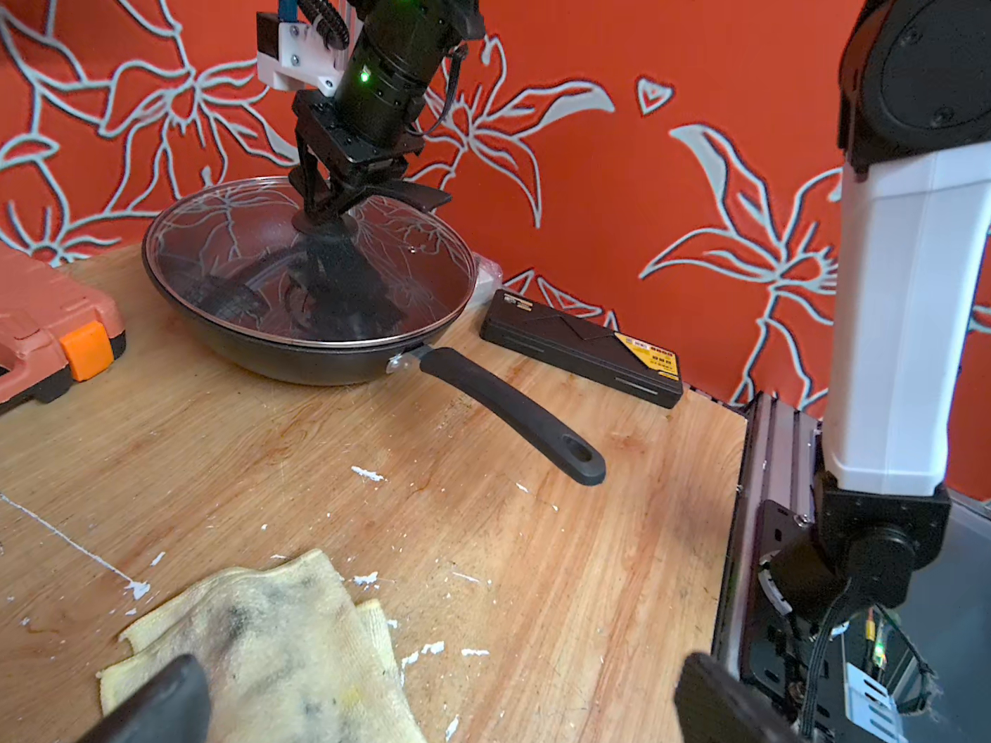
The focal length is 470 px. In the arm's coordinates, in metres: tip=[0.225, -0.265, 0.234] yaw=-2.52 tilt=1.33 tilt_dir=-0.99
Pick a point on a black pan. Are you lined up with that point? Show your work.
Black pan: at (314, 362)
Spot straight below the gripper: below the image
Error right in the image ≈ -0.080 m
Error up in the image ≈ 0.281 m
Image right, in the arm's axes = (cos(yaw), sin(yaw)) = (cos(-2.52), sin(-2.52)) = (-0.813, -0.582)
Image up, in the arm's axes = (-sin(yaw), cos(yaw)) = (0.582, -0.813)
Move = error right × image right + error up × image up = -0.080 × (-0.813, -0.582) + 0.281 × (0.582, -0.813) = (0.229, -0.182) m
New position = tip + move = (0.225, -0.265) + (0.229, -0.182) = (0.454, -0.447) m
Length of the move = √(0.229² + (-0.182)²) = 0.293 m
Lined up (within 0.02 m)? 0.293 ≥ 0.02, so no
